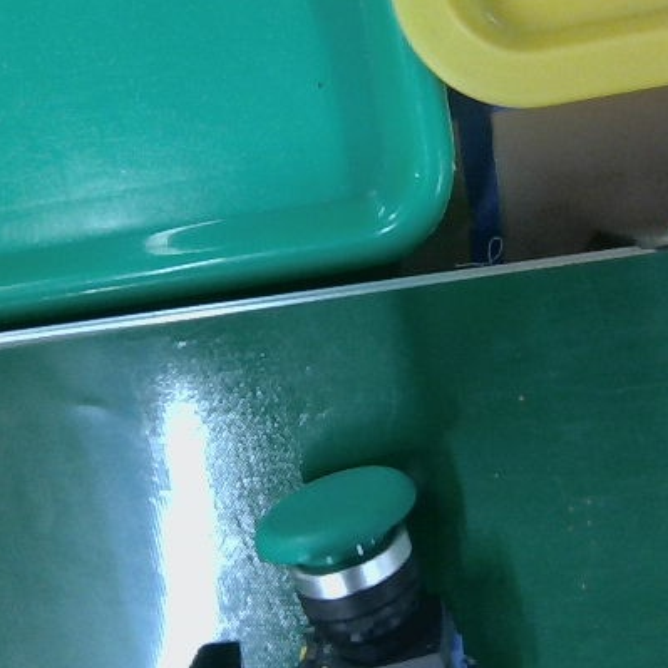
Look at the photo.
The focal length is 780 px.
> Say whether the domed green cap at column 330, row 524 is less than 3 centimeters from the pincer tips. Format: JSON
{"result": false}
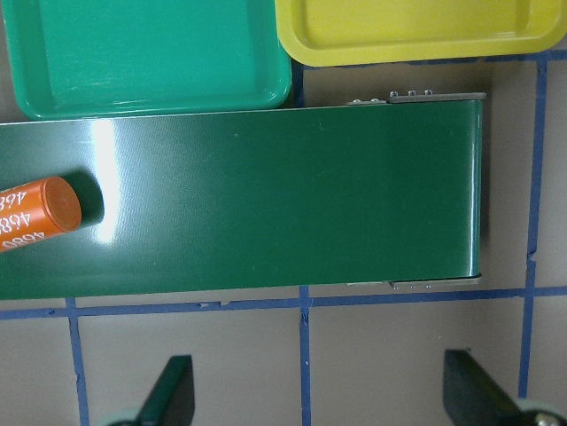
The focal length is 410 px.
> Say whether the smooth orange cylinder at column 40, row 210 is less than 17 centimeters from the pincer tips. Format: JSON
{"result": false}
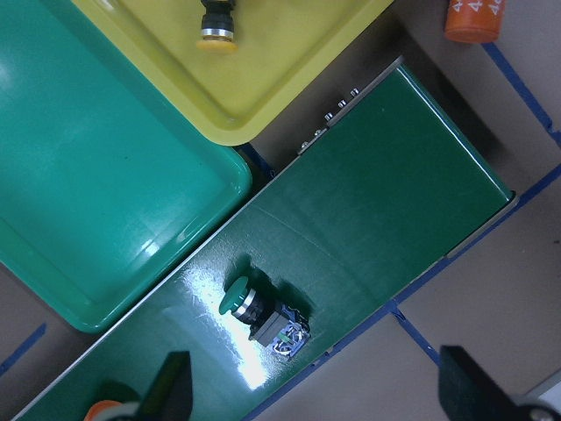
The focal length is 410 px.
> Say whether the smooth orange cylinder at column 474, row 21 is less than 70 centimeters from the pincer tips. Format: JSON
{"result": true}
